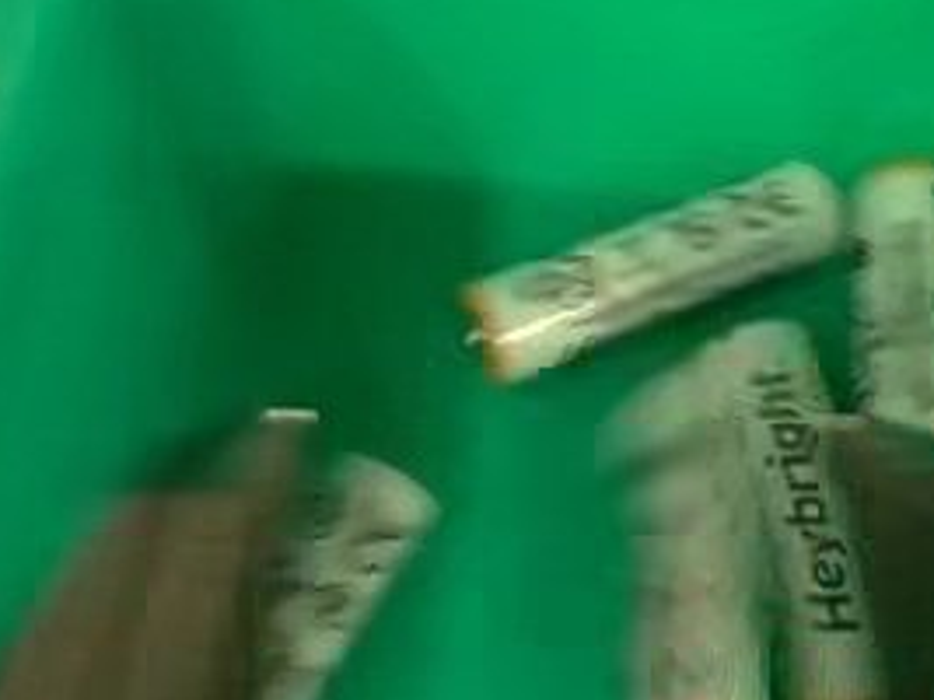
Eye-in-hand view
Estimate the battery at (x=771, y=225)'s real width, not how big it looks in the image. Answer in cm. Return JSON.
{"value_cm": 1.3}

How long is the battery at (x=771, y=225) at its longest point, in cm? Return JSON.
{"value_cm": 5.2}

